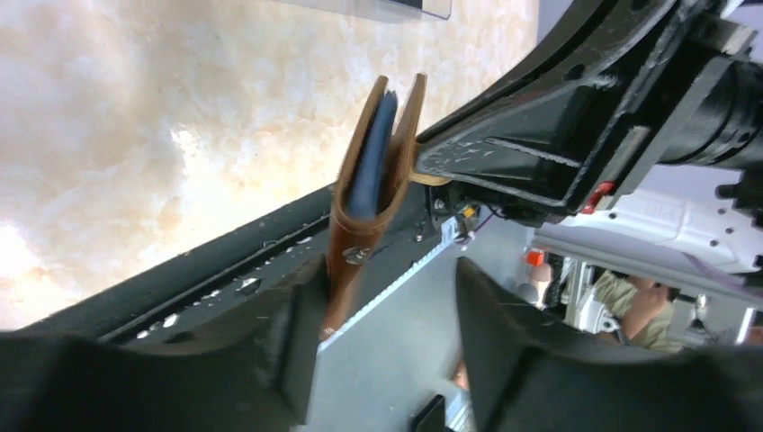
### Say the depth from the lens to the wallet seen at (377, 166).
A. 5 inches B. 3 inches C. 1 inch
A. 5 inches

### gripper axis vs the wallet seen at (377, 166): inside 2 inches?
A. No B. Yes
B. Yes

